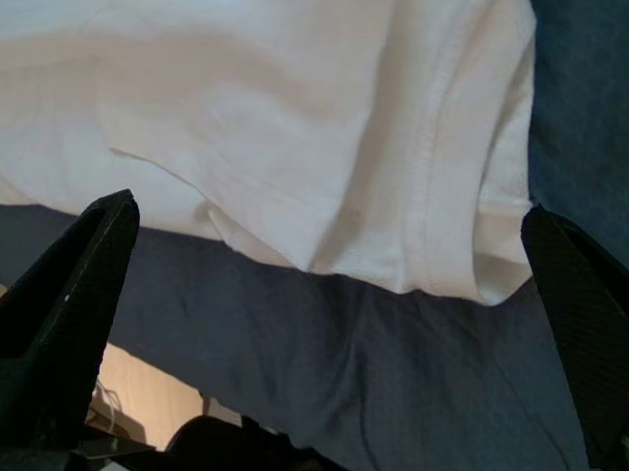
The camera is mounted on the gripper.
**Question:** please estimate depth for point <399, 341>
I need it in m.
**Answer:** 0.272 m from the camera.

**Question:** How far away does point <16, 213> sit from the point where this was shot in m?
**Answer:** Depth: 0.447 m.

**Question:** the depth at point <478, 1> in m?
**Answer:** Its depth is about 0.187 m.

